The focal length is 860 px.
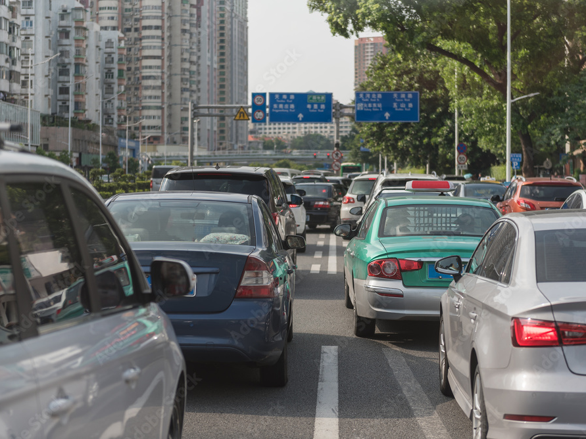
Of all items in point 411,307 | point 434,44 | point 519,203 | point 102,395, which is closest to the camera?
point 102,395

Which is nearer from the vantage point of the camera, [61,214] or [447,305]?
[61,214]

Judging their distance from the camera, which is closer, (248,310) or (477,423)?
(477,423)

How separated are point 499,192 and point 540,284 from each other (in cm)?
2163

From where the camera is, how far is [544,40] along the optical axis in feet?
119

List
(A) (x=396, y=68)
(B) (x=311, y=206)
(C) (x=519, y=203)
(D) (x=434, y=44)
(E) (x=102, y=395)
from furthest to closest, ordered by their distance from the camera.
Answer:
(A) (x=396, y=68) → (D) (x=434, y=44) → (B) (x=311, y=206) → (C) (x=519, y=203) → (E) (x=102, y=395)

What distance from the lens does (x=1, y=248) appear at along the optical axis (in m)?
2.39

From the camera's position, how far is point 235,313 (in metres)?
5.88

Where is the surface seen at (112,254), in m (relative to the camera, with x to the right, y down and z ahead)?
(-0.71, 0.14, 3.41)

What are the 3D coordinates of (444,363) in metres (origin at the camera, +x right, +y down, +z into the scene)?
(1.08, 1.02, 6.12)

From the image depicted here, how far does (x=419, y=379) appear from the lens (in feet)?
22.5

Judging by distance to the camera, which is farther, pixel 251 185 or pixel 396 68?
pixel 396 68

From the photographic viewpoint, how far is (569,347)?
3.82 m

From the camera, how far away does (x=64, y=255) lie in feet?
9.37

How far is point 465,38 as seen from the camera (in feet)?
116

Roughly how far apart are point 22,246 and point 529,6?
1446 inches

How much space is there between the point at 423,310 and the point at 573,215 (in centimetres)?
322

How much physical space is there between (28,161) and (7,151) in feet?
0.28

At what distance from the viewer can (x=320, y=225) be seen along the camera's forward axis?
29.4 meters

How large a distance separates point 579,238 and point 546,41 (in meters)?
34.0

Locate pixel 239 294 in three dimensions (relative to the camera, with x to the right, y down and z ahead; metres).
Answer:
(-0.37, 0.51, 5.93)

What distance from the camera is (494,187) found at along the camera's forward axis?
985 inches

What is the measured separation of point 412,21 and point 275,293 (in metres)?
29.5
